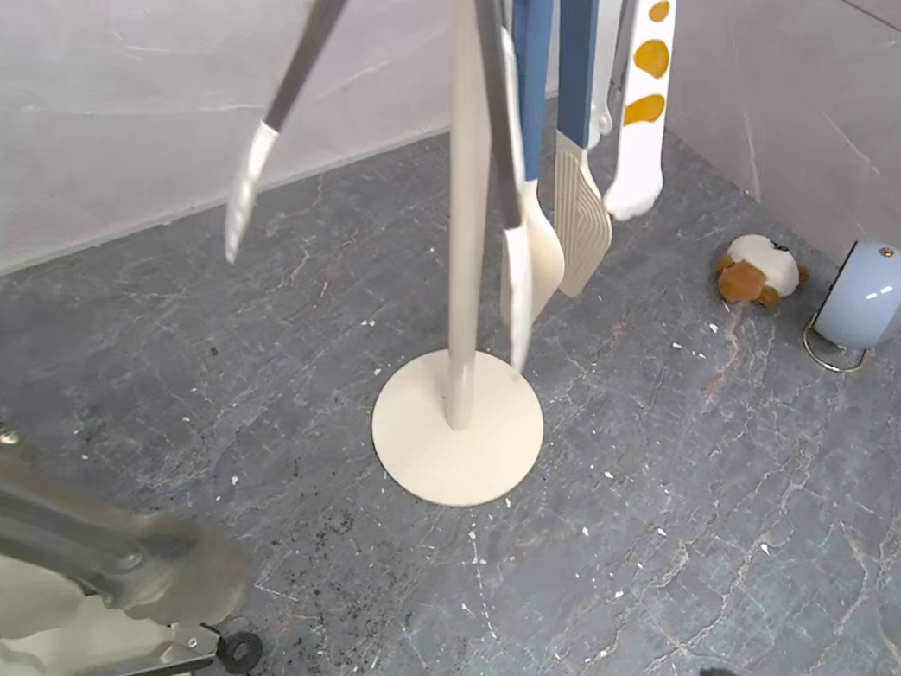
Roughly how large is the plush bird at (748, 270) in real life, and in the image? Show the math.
True span ≈ 7.3 cm
Opposite edges: (723, 255), (789, 295)
Span in pixels = sqrt((789 - 723)^2 + (295 - 255)^2) = 77 px
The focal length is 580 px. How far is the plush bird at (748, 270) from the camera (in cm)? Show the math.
Distance = focal length * true span / span in pixels = 580 * 7.3 / 77 = 55.0 cm
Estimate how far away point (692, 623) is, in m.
0.41
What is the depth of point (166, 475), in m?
0.43
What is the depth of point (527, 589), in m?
0.41
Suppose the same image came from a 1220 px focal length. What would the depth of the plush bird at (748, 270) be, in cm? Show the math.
Distance = focal length * true span / span in pixels = 1220 * 7.3 / 77 = 115.7 cm
